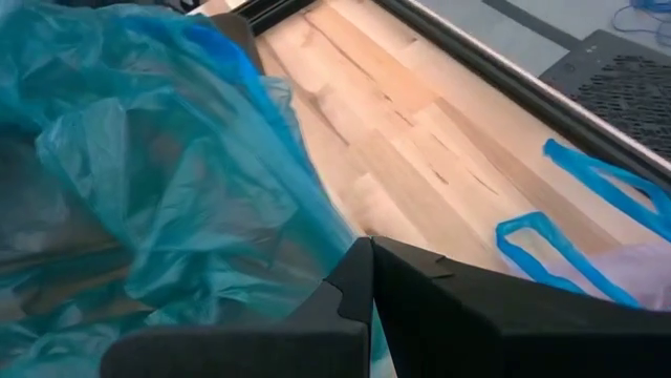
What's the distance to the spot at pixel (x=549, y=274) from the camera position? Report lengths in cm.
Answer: 26.9
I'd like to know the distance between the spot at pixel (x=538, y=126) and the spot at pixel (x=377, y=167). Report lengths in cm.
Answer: 18.1
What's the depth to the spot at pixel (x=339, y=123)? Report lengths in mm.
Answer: 442
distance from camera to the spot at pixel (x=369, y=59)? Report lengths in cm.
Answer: 48.4
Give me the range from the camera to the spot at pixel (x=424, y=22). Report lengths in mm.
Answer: 476
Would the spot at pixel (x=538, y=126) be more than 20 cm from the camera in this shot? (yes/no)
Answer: yes
